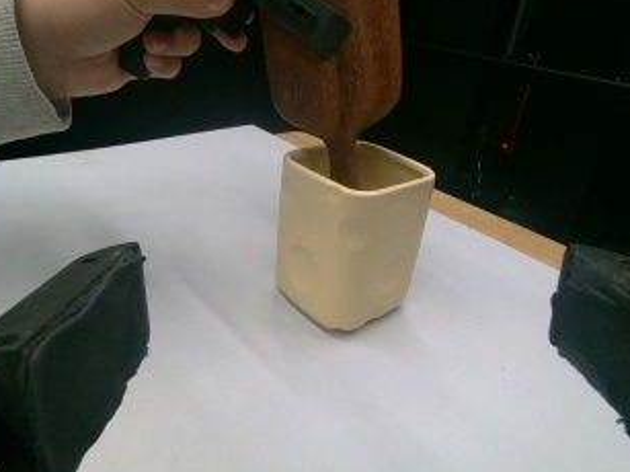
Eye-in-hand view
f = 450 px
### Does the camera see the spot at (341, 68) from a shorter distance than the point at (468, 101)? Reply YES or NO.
YES

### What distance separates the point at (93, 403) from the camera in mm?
70

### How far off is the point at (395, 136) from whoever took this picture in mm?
1778

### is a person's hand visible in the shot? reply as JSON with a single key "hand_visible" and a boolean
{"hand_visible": true}

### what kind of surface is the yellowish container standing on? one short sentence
It's standing on a plain white tabletop or covering with a wooden edge.

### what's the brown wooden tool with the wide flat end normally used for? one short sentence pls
It looks like a spatula, normally used for stirring or turning food while cooking.

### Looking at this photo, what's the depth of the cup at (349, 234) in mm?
266

